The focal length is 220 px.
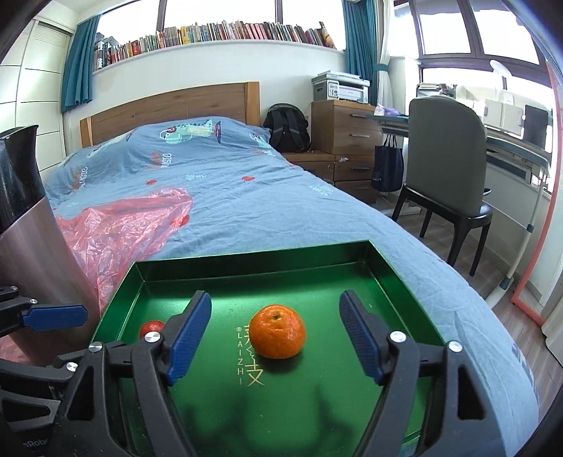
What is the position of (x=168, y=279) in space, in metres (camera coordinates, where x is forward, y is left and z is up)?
(0.244, 0.134, -0.055)

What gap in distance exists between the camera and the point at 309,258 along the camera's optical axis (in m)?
0.252

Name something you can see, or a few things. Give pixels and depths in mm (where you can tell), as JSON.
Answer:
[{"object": "apple", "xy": [151, 328]}, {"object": "tray", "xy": [404, 295], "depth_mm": 177}]

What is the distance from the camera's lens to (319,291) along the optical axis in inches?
8.87

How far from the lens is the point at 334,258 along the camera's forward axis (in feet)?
0.839

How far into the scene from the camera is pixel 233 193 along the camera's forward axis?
509mm

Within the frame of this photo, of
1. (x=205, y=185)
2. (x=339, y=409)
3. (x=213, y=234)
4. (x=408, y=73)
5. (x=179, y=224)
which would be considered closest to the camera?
(x=339, y=409)

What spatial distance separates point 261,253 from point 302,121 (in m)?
1.589

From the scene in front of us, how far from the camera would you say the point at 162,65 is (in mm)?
1138

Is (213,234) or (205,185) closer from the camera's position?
(213,234)

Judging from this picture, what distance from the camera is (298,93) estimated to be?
1530mm

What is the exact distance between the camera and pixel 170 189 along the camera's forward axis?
0.547 metres

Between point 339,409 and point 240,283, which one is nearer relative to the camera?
point 339,409

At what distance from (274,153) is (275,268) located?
1018 millimetres

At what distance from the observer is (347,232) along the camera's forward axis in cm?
32.9

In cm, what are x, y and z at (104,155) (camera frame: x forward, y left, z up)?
(85.3, 93.7, 44.0)

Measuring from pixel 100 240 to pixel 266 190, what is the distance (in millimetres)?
397

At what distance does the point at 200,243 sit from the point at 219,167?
0.585 meters
